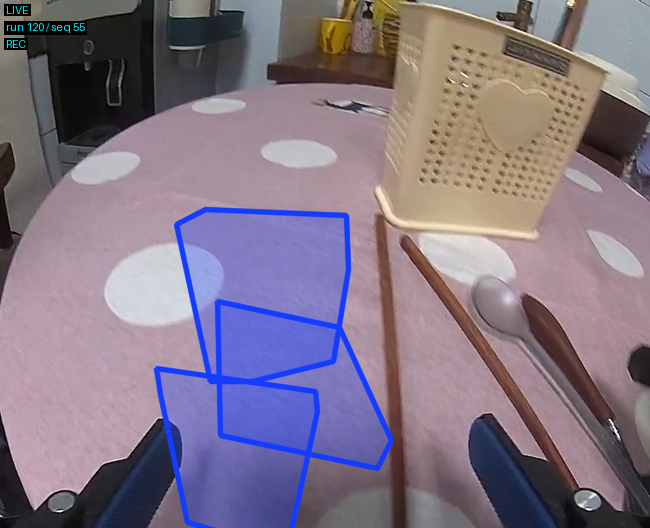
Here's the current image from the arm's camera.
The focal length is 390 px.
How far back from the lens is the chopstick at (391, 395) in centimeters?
roughly 16.4 cm
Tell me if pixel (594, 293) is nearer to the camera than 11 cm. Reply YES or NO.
NO
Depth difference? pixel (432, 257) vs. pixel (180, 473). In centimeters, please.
roughly 12.4 cm
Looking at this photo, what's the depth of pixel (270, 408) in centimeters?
roughly 15.3 cm
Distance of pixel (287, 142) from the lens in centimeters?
roughly 38.0 cm
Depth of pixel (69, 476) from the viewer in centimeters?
roughly 11.4 cm
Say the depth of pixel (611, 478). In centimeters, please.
roughly 13.0 cm
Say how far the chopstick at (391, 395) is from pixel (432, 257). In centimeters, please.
roughly 11.3 cm
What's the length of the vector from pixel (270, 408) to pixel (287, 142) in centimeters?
roughly 29.1 cm
